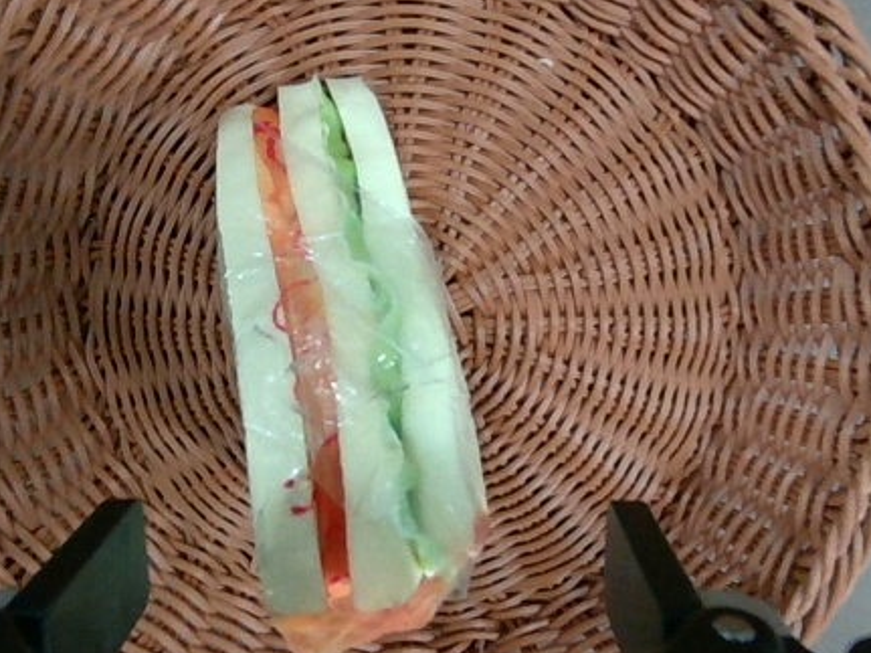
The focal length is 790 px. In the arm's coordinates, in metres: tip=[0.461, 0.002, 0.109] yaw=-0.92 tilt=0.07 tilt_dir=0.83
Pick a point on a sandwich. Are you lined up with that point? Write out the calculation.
Sandwich: at (346, 377)
Going straight down, the gripper lands at: (381, 514)
Error right in the picture ≈ -0.009 m
Error up in the picture ≈ 0.027 m
Picture right, in the arm's axes = (cos(yaw), sin(yaw)) = (cos(-0.92), sin(-0.92)) = (0.606, -0.796)
Picture up, in the arm's axes = (-sin(yaw), cos(yaw)) = (0.796, 0.606)
Move = error right · picture right + error up · picture up = -0.009 · (0.606, -0.796) + 0.027 · (0.796, 0.606) = (0.016, 0.024) m
Goal = tip + move = (0.461, 0.002) + (0.016, 0.024) = (0.477, 0.026) m
Length of the move = √(0.016² + 0.024²) = 0.029 m
Lined up (within 0.02 m)? 0.029 ≥ 0.02, so no
